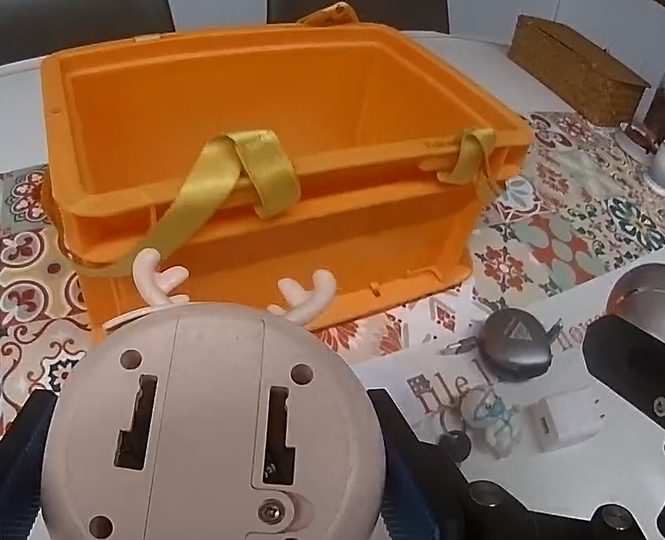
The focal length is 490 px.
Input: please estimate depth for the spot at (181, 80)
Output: 33.3 centimeters.
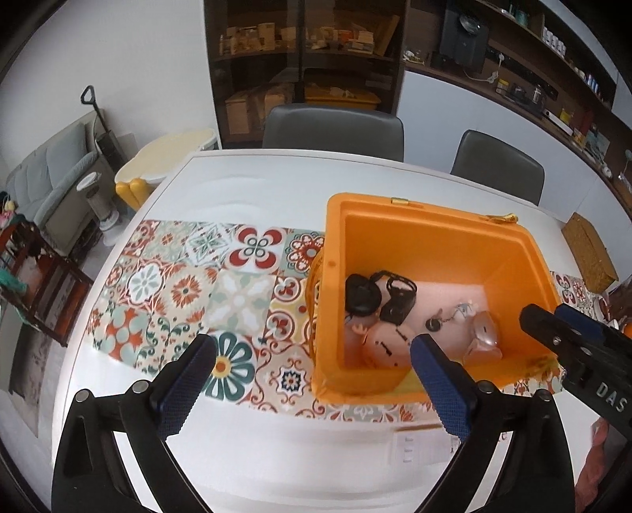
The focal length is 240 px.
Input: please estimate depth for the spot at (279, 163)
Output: 55.3 centimeters.
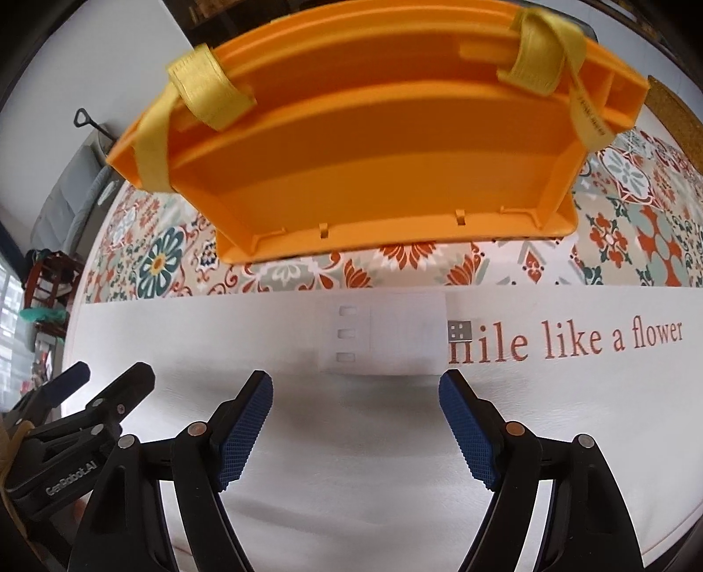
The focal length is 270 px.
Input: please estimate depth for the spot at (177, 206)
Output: 28.6 centimeters.
